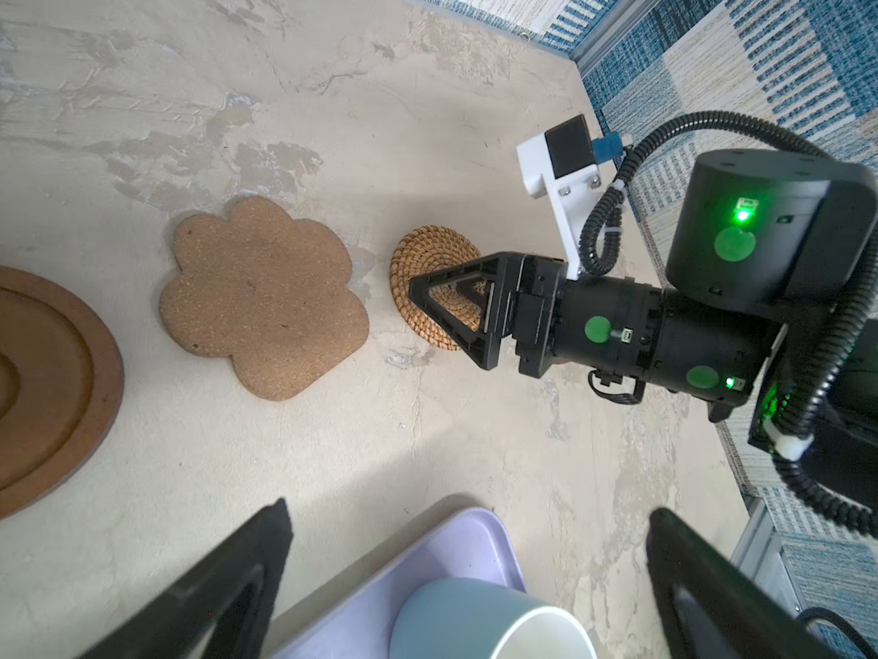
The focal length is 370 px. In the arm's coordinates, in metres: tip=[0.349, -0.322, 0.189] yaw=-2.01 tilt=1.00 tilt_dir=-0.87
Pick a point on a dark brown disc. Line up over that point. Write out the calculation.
Dark brown disc: pixel (43, 380)
Spot straight below the gripper: (307, 507)
Offset right in the picture ≈ -0.128 m
Offset up in the picture ≈ 0.054 m
Picture right, in the arm's axes = (cos(yaw), sin(yaw)) = (cos(-2.01), sin(-2.01)) = (-0.425, -0.905)
Picture up, in the arm's axes = (-sin(yaw), cos(yaw)) = (0.905, -0.425)
Move = offset right × picture right + offset up × picture up = -0.128 × (-0.425, -0.905) + 0.054 × (0.905, -0.425) = (0.103, 0.093) m
New position = tip + move = (0.349, -0.322) + (0.103, 0.093) = (0.452, -0.229) m
Length of the move = √(0.103² + 0.093²) = 0.139 m
Already lined up (within 0.02 m)? 0.139 ≥ 0.02, so no
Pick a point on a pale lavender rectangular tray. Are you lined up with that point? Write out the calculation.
Pale lavender rectangular tray: pixel (467, 547)
Spot straight below the gripper: (307, 507)
Offset right in the picture ≈ 0.115 m
Offset up in the picture ≈ -0.029 m
Picture right, in the arm's axes = (cos(yaw), sin(yaw)) = (cos(-2.01), sin(-2.01)) = (-0.425, -0.905)
Picture up, in the arm's axes = (-sin(yaw), cos(yaw)) = (0.905, -0.425)
Move = offset right × picture right + offset up × picture up = 0.115 × (-0.425, -0.905) + (-0.029) × (0.905, -0.425) = (-0.075, -0.092) m
New position = tip + move = (0.349, -0.322) + (-0.075, -0.092) = (0.274, -0.414) m
Length of the move = √((-0.075)² + (-0.092)²) = 0.119 m
Lined up (within 0.02 m)? 0.119 ≥ 0.02, so no
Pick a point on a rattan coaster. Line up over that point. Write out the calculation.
Rattan coaster: pixel (434, 248)
Spot straight below the gripper: (307, 507)
Offset right in the picture ≈ 0.074 m
Offset up in the picture ≈ 0.191 m
Picture right, in the arm's axes = (cos(yaw), sin(yaw)) = (cos(-2.01), sin(-2.01)) = (-0.425, -0.905)
Picture up, in the arm's axes = (-sin(yaw), cos(yaw)) = (0.905, -0.425)
Move = offset right × picture right + offset up × picture up = 0.074 × (-0.425, -0.905) + 0.191 × (0.905, -0.425) = (0.141, -0.148) m
New position = tip + move = (0.349, -0.322) + (0.141, -0.148) = (0.490, -0.470) m
Length of the move = √(0.141² + (-0.148)²) = 0.204 m
Already lined up (within 0.02 m)? 0.204 ≥ 0.02, so no
